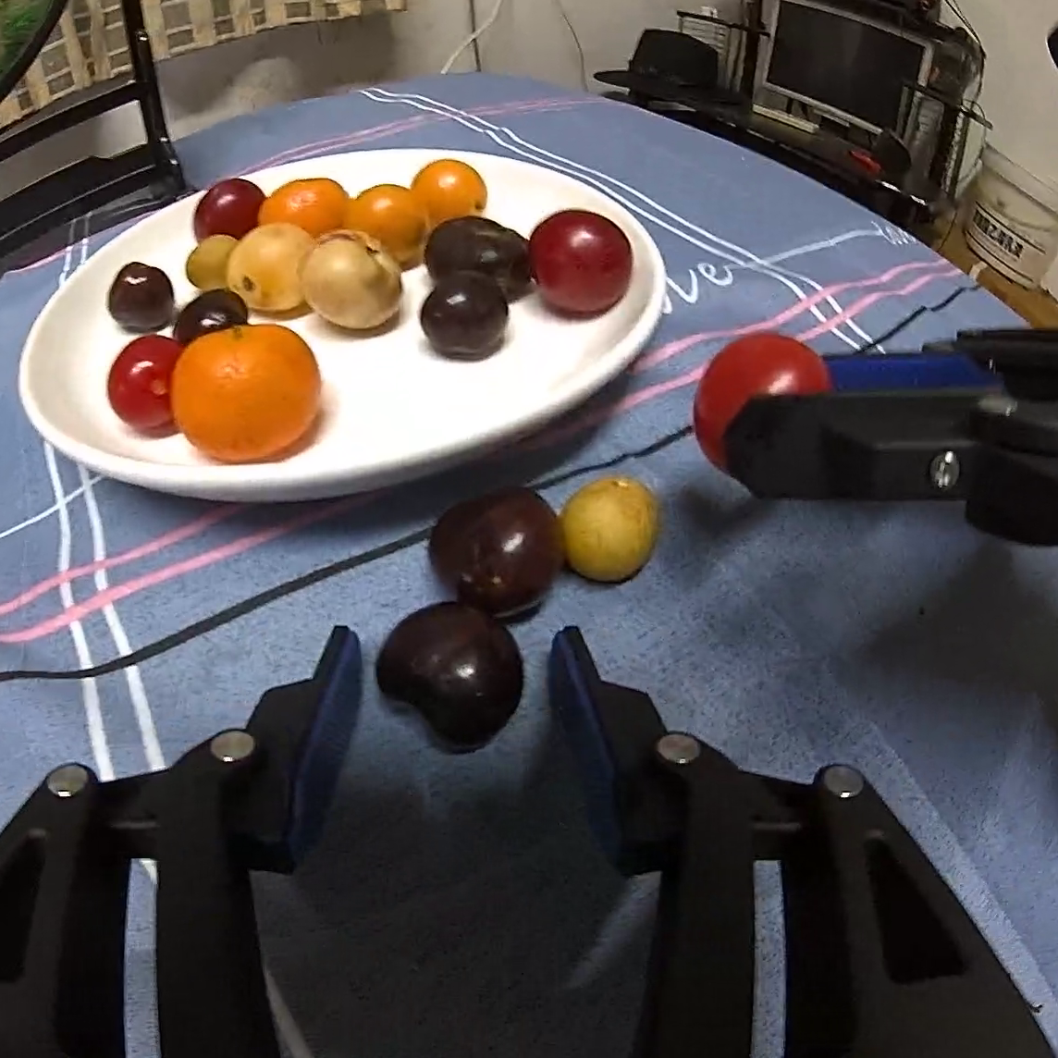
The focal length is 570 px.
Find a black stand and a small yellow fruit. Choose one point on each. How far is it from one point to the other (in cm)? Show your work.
Black stand: pixel (148, 62), depth ≈ 25.9 cm
Small yellow fruit: pixel (608, 528), depth ≈ 13.0 cm
Offset across the image ≈ 38.6 cm
Depth offset = 25.9 − 13.0 = 12.9 cm
Total distance = √(offset across the image² + depth offset²) = √(38.6² + 12.9²) = 40.7 cm
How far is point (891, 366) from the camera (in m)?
0.09
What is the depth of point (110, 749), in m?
0.11
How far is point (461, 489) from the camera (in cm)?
16.2
